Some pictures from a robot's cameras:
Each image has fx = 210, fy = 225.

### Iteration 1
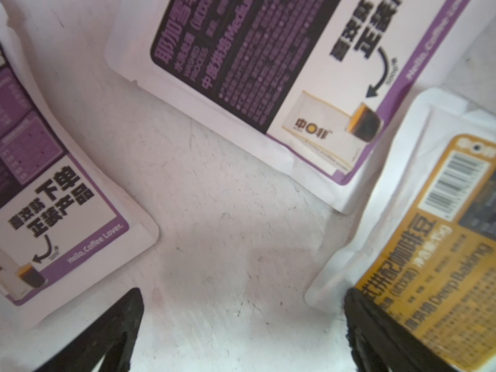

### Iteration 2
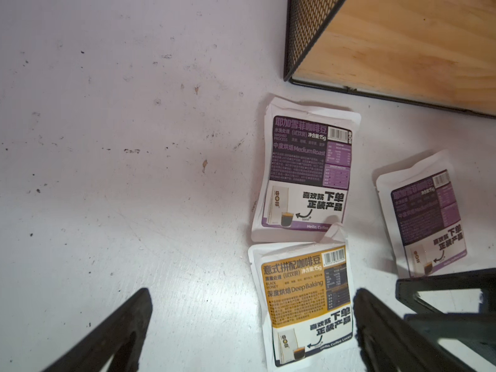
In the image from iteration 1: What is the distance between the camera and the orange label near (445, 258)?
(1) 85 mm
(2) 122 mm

1

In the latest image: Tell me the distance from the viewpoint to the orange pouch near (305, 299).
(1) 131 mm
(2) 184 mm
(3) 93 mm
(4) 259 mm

2

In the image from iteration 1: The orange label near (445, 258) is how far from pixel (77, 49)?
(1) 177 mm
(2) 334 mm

1

